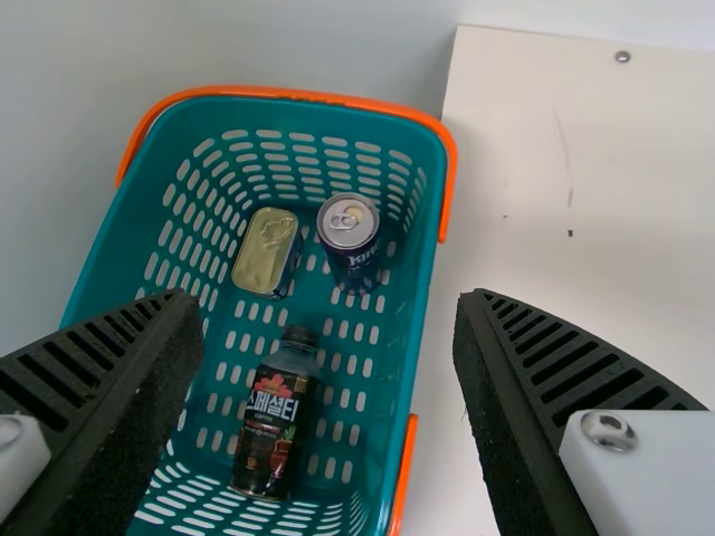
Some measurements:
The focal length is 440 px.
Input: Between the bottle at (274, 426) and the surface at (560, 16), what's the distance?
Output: 491 mm
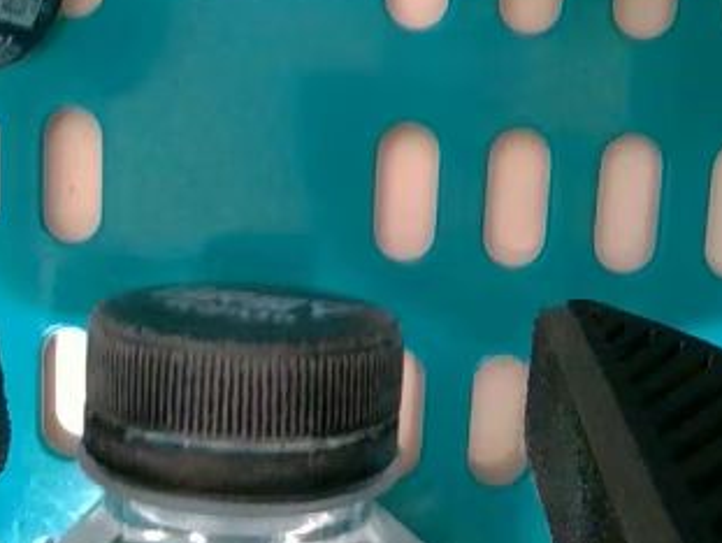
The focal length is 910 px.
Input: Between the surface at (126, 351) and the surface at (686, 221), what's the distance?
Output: 95 mm
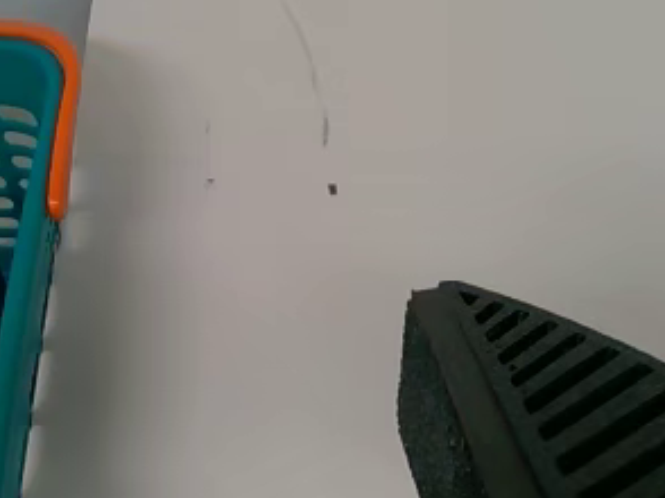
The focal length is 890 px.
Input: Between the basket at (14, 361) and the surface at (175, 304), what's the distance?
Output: 98 mm
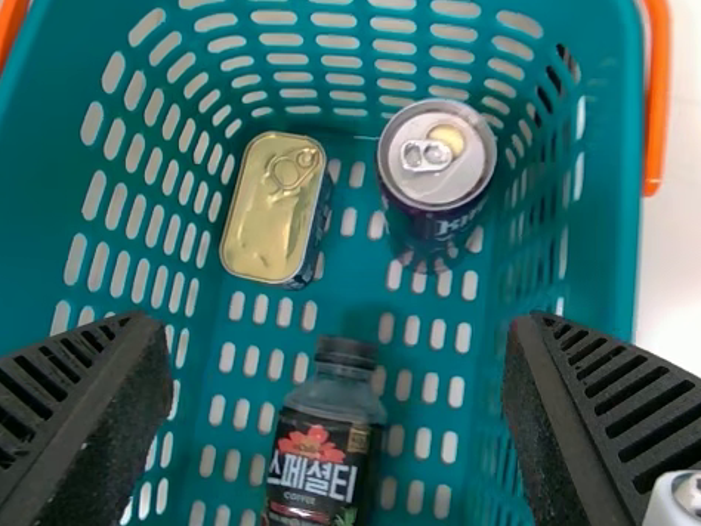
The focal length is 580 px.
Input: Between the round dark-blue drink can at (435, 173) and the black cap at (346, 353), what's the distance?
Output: 135 mm
